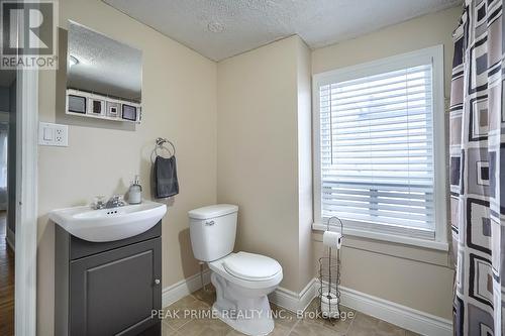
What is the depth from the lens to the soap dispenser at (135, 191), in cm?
160.0
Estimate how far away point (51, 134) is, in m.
1.31
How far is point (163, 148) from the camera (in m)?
1.86
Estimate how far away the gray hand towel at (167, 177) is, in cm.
178.0
